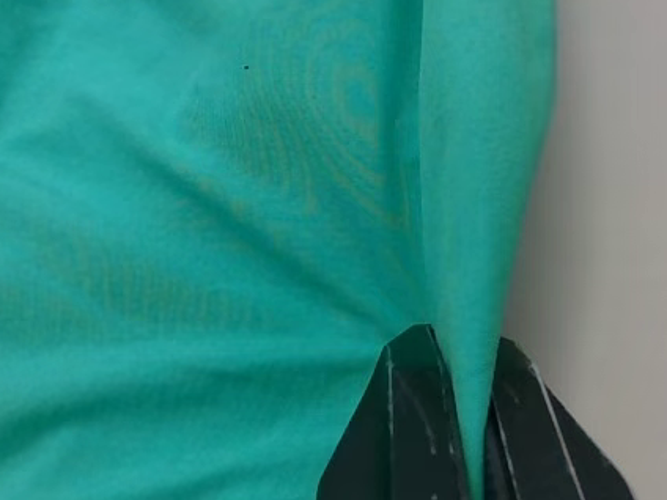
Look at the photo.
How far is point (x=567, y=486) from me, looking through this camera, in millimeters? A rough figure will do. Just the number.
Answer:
59
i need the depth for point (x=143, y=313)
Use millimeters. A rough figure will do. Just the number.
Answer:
99
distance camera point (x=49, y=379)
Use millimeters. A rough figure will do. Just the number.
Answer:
97
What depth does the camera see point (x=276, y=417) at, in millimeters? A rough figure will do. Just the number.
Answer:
93
